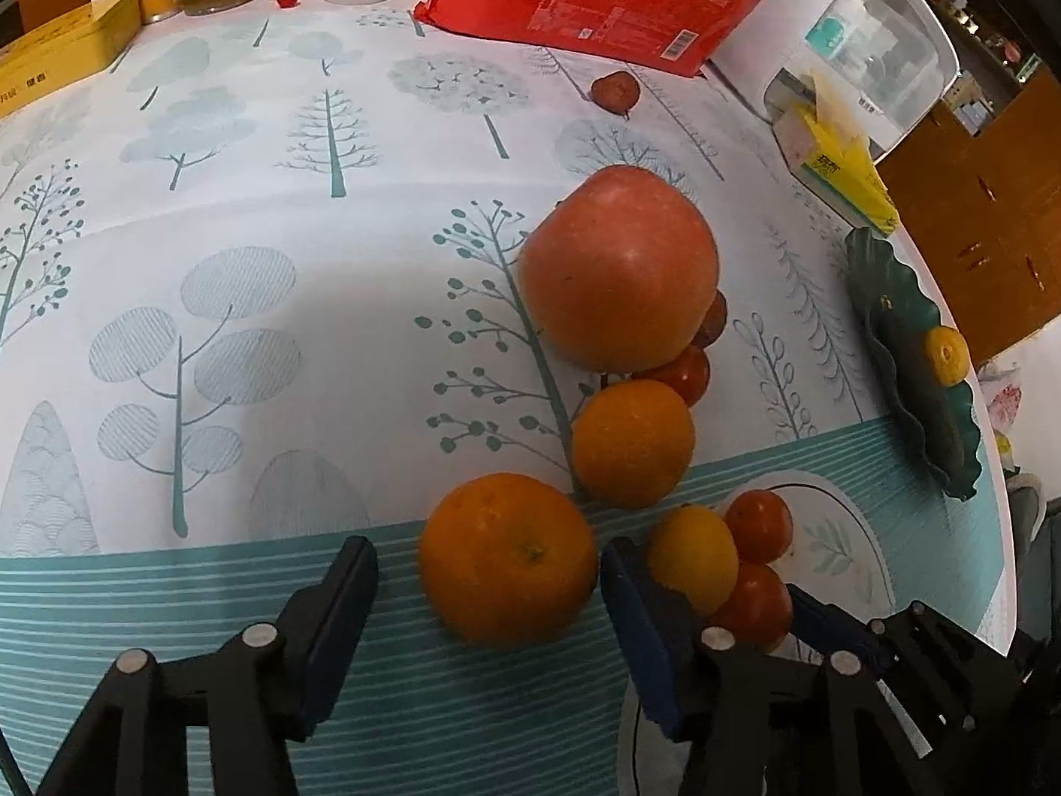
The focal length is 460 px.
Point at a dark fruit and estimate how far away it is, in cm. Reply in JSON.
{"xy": [617, 91], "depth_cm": 22.8}
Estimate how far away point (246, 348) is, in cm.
13.8
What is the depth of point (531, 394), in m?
0.16
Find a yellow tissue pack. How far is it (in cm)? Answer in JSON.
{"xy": [838, 169], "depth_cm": 27.4}
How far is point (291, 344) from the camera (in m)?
0.14
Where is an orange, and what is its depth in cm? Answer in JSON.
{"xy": [508, 556], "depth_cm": 10.2}
